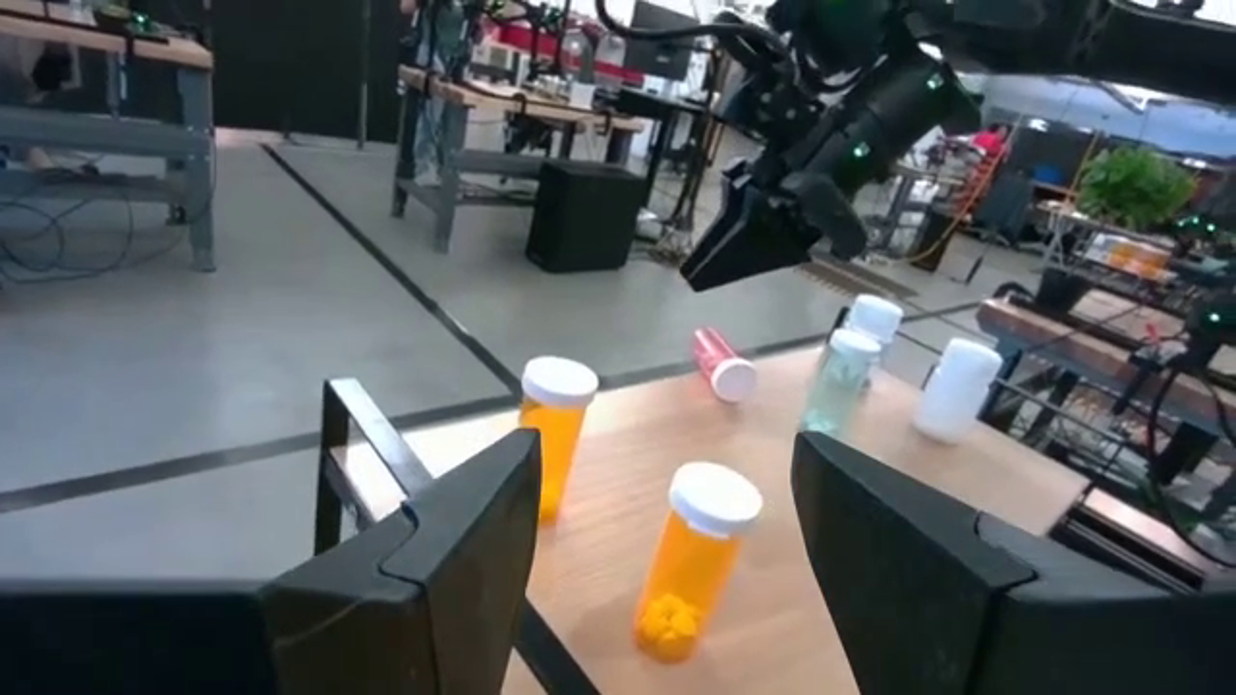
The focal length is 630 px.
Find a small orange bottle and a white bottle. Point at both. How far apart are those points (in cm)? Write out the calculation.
Small orange bottle: pixel (715, 495), depth ≈ 18.1 cm
White bottle: pixel (958, 387), depth ≈ 38.5 cm
Offset across the image ≈ 18.3 cm
Depth offset = 38.5 − 18.1 = 20.4 cm
Straight-line distance = √(offset across the image² + depth offset²) = √(18.3² + 20.4²) = 27.4 cm
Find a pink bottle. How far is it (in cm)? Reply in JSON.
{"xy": [727, 369], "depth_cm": 39.0}
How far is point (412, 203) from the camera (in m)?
3.96
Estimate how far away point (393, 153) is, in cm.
471.0
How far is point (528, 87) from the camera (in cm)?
344.7
